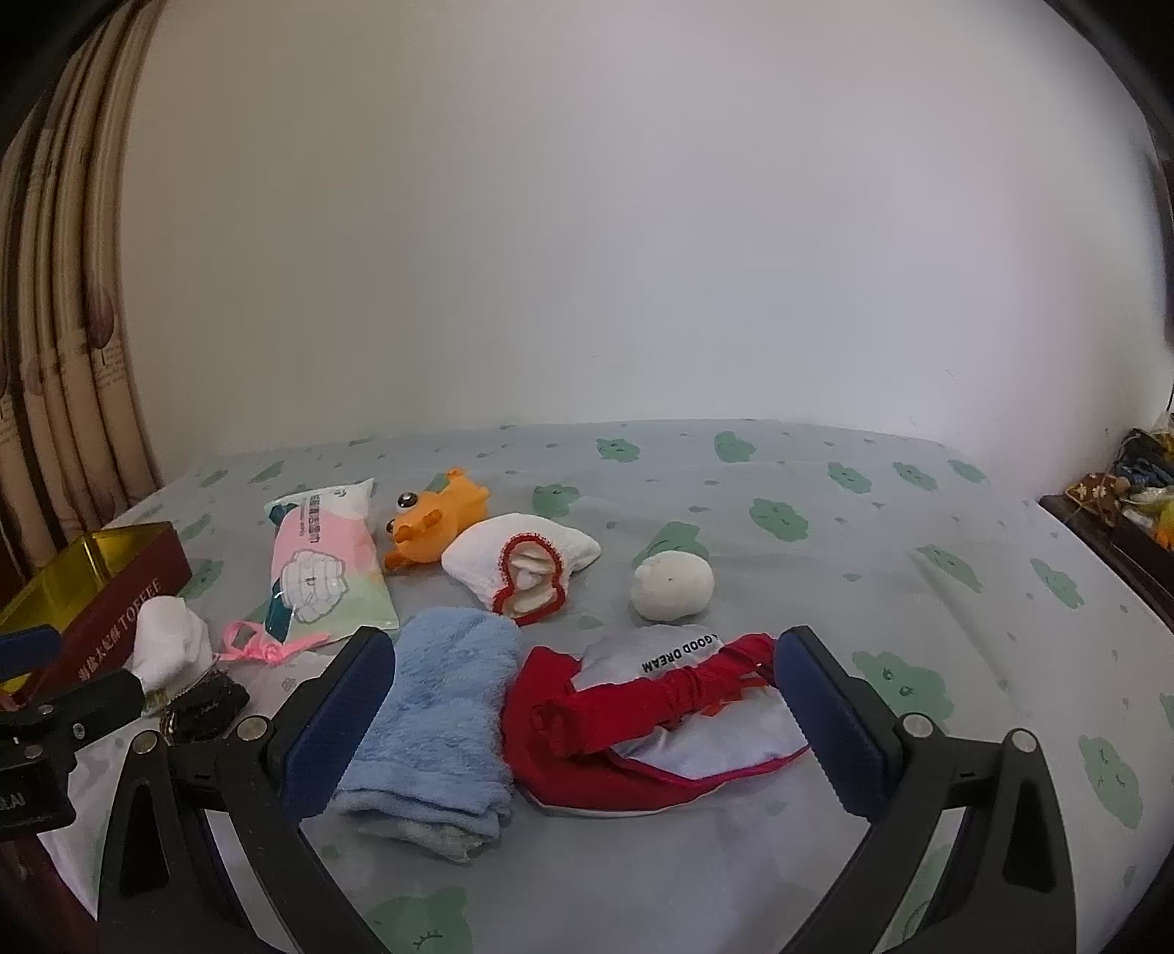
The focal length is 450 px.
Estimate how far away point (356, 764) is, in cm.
11.5
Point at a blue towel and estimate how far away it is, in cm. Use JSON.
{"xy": [430, 759], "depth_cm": 12.6}
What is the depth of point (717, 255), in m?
0.427
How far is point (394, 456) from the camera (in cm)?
48.5
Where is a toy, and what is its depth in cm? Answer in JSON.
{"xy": [430, 521], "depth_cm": 26.4}
